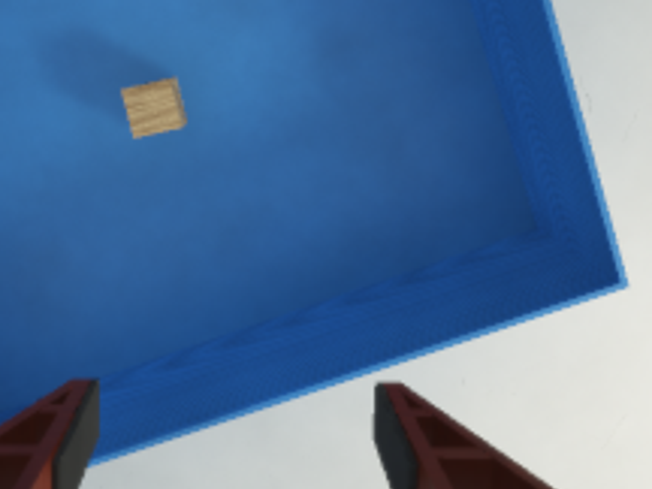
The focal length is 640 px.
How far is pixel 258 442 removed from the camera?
351 millimetres

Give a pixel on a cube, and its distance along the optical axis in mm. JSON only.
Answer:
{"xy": [155, 107], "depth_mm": 267}

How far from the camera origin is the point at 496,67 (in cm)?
29.0

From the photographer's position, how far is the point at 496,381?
0.353 meters

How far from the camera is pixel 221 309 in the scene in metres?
0.322
